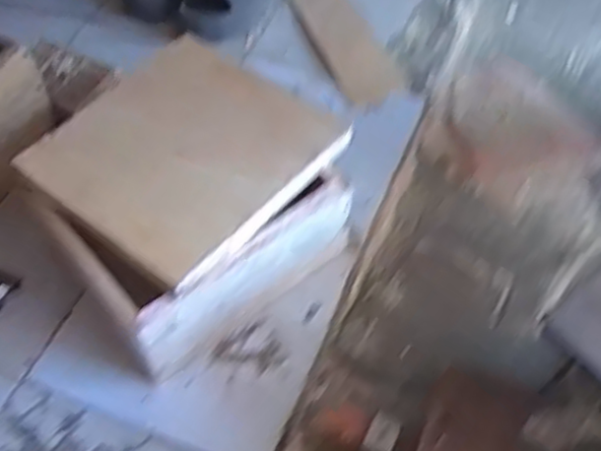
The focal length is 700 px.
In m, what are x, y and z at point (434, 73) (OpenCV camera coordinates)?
(0.198, -0.225, 1.054)

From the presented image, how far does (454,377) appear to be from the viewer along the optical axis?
644 millimetres

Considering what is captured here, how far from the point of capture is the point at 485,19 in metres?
1.130

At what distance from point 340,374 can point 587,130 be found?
1.597 ft

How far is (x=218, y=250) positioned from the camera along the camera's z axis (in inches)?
27.05

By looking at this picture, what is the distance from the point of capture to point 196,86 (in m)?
0.796

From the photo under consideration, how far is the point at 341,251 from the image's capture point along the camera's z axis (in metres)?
0.849

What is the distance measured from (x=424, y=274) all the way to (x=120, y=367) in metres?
0.368

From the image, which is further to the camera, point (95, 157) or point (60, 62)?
point (60, 62)

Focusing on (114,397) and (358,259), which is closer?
(114,397)

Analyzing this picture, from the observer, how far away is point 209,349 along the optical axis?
30.29 inches

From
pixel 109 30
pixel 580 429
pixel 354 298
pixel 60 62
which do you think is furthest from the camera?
pixel 109 30

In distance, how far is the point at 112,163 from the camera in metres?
0.727

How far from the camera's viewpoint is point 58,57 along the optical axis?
94.3cm

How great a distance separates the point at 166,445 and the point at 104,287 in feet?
0.574

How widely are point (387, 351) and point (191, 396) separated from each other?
0.727 ft

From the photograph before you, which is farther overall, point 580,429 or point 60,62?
point 60,62

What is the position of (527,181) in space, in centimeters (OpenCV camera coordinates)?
(29.0, -5.6, 92.1)

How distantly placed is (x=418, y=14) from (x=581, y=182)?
0.390 m

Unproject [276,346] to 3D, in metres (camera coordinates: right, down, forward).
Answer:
(-0.027, 0.134, 0.778)

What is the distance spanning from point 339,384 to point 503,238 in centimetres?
27.8

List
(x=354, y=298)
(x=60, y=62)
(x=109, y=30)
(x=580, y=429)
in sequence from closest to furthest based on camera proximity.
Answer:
(x=580, y=429) < (x=354, y=298) < (x=60, y=62) < (x=109, y=30)

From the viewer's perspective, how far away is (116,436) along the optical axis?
2.346 feet
